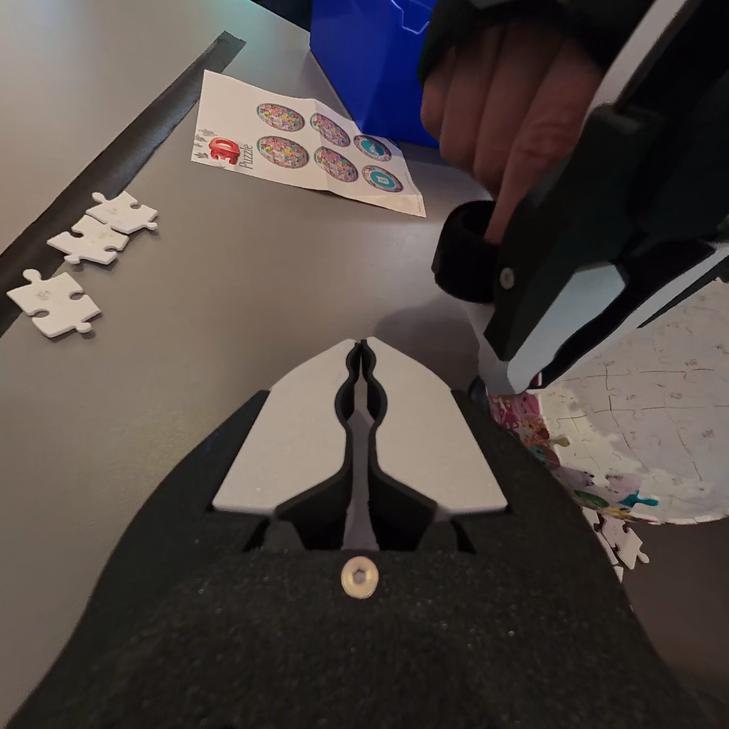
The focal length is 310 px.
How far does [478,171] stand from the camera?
4.10 inches

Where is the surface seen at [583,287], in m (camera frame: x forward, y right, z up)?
(0.084, 0.060, 0.021)

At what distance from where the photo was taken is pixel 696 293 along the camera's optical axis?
0.522ft

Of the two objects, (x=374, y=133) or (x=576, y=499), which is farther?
(x=374, y=133)

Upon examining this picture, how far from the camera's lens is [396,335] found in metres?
0.223

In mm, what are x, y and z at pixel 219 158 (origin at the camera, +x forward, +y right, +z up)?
(243, -115, 163)

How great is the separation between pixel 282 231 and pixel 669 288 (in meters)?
0.221

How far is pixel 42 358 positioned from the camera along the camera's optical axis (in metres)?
0.138

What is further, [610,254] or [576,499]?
[576,499]

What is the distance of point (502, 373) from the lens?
0.394 feet

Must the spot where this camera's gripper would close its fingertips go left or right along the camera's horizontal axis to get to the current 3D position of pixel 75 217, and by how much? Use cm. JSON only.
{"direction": "left", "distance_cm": 16.5}

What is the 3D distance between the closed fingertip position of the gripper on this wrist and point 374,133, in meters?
0.333

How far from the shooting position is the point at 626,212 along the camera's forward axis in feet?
0.213

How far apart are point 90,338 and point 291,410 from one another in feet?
0.429

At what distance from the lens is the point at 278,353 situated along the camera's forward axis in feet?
0.596

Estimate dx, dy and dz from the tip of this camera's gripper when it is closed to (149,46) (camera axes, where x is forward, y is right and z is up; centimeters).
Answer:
(13.8, -19.6, 28.2)

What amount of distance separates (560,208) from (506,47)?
0.186ft

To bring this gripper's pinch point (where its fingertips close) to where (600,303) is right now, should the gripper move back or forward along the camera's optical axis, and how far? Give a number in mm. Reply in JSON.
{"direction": "back", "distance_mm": 49}

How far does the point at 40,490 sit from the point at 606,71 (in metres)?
0.216

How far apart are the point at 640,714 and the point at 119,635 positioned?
0.070 metres

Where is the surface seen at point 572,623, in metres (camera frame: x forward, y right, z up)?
(0.044, 0.030, -0.037)

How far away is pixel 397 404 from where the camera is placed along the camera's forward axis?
90 millimetres

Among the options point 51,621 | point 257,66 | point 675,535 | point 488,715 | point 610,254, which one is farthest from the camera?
point 257,66

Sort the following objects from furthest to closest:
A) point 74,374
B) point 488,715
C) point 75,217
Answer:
1. point 75,217
2. point 74,374
3. point 488,715

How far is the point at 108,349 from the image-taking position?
150 mm

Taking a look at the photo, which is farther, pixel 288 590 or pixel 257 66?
pixel 257 66

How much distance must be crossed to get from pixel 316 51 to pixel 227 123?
0.233 metres
